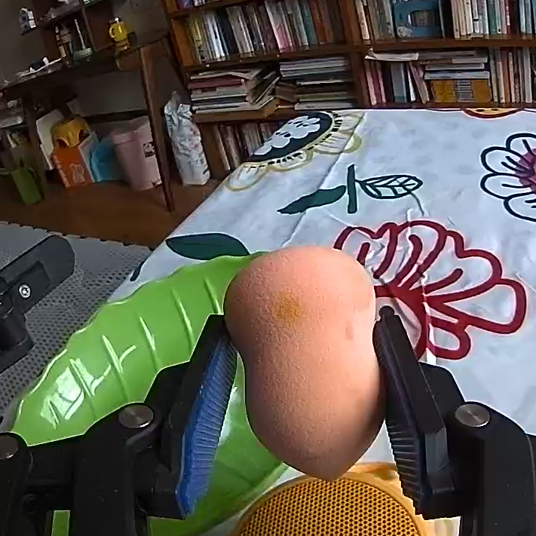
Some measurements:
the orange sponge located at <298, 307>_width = 3.0cm
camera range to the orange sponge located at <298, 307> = 10.1cm
